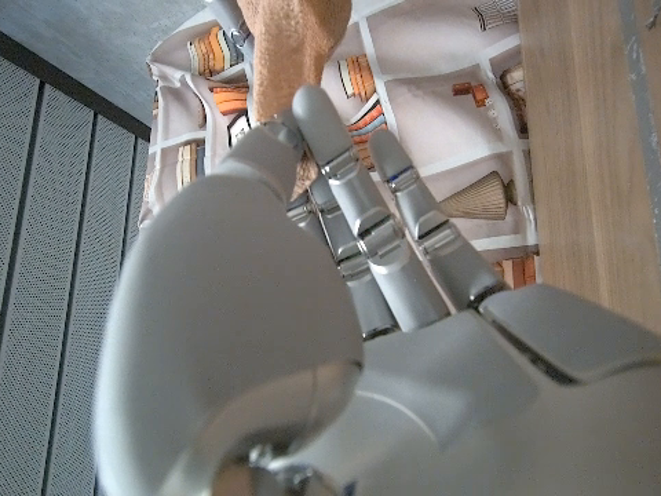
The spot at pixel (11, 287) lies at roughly 102.6 cm from the camera.
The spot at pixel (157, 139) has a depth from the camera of 80.8 cm.
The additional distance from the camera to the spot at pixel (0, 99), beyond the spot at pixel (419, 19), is 41.4 cm.
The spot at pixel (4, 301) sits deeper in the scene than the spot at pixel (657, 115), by 77.2 cm.
